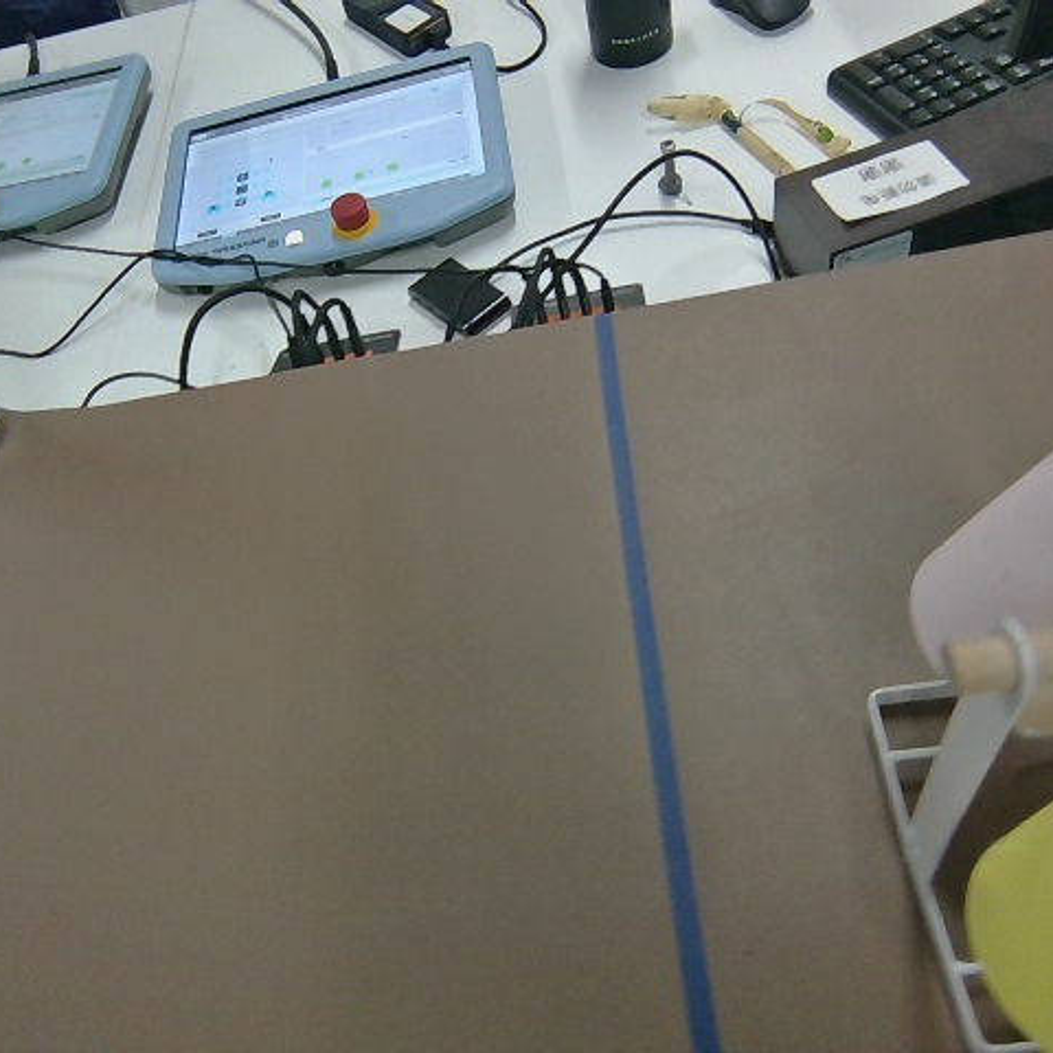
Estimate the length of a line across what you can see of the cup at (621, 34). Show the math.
Actual size ≈ 6.6 cm
Edge pixels: (591, 34), (670, 34)
Apparent size = 670 − 591 = 79 px
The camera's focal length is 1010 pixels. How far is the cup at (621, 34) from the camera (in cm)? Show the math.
Depth = focal length × actual size ÷ apparent size = 1010 × 6.6 ÷ 79 = 84.4 cm
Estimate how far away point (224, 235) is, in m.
0.811
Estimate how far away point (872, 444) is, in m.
0.486
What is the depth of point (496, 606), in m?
0.482
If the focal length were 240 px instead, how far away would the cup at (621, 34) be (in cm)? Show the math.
Depth = focal length × actual size ÷ apparent size = 240 × 6.6 ÷ 79 = 20.1 cm
